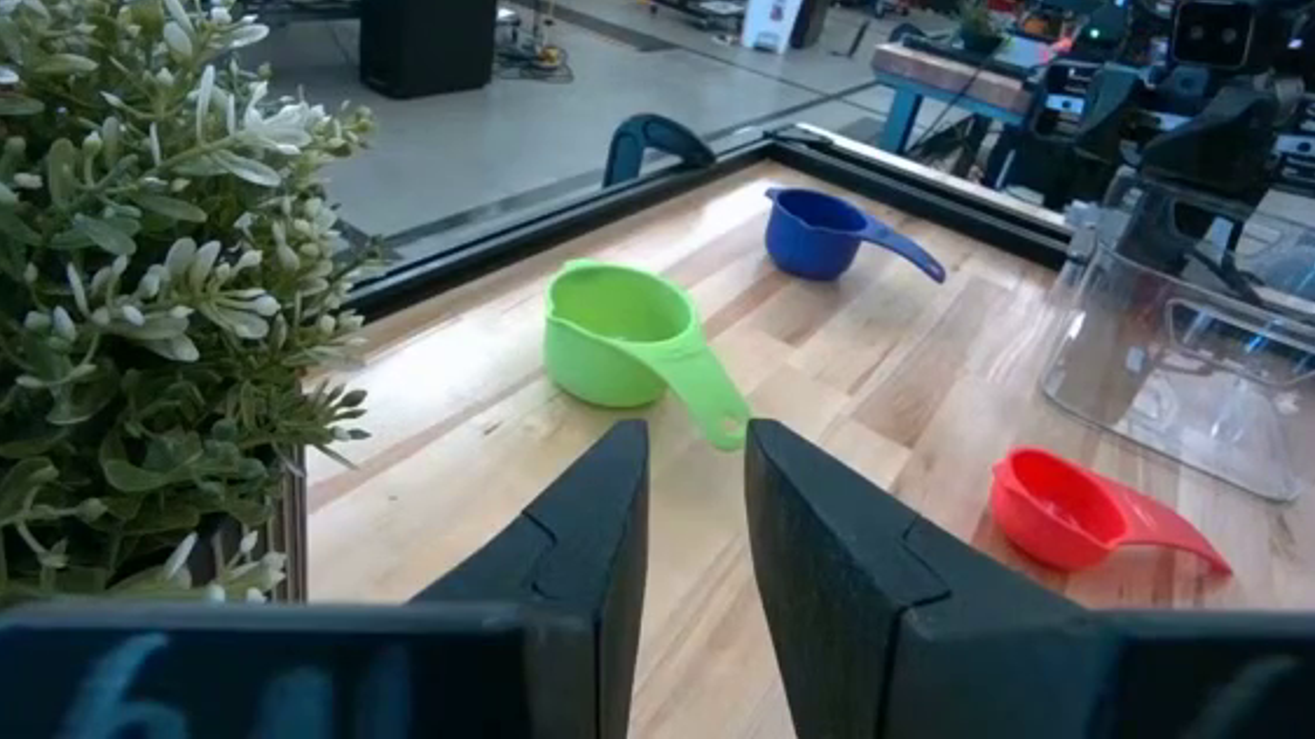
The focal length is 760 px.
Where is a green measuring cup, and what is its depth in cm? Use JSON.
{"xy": [593, 340], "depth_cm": 36.9}
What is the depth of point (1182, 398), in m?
0.435
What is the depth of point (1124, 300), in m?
0.427
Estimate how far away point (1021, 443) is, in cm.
44.3
